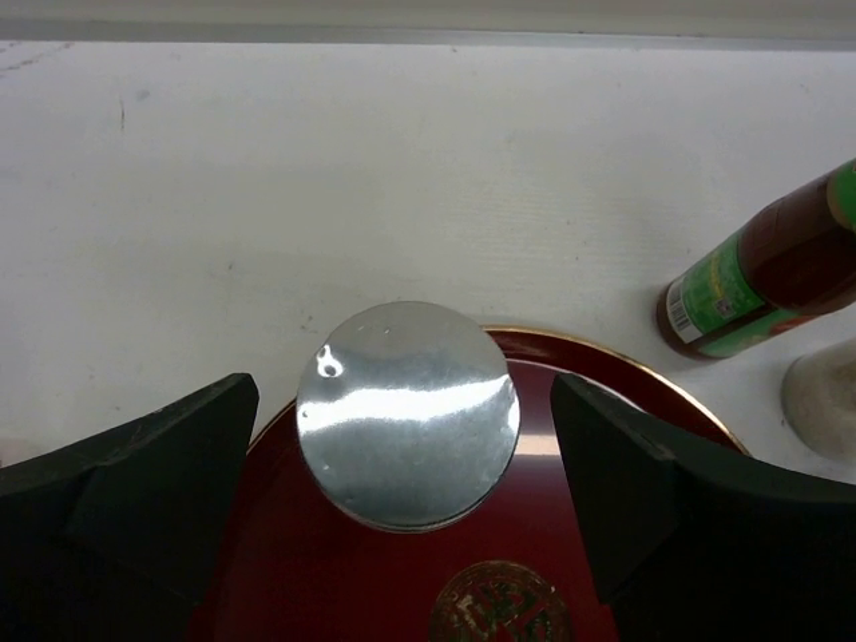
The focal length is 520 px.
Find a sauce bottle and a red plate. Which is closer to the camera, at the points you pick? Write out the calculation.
Sauce bottle: pixel (783, 273), depth ~ 21.1 cm
Red plate: pixel (304, 574), depth ~ 25.4 cm
Comparison: 21.1 < 25.4
Closer to the camera: sauce bottle
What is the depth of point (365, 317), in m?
0.14
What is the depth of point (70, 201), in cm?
32.0
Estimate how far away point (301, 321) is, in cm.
29.9
